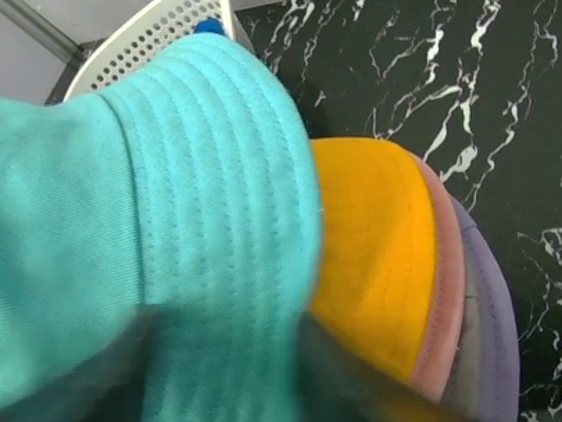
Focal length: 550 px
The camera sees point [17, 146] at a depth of 0.149 m.
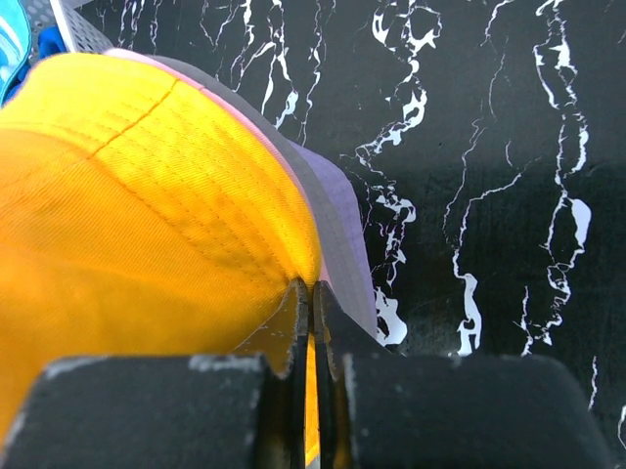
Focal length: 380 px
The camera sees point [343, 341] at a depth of 0.087 m.
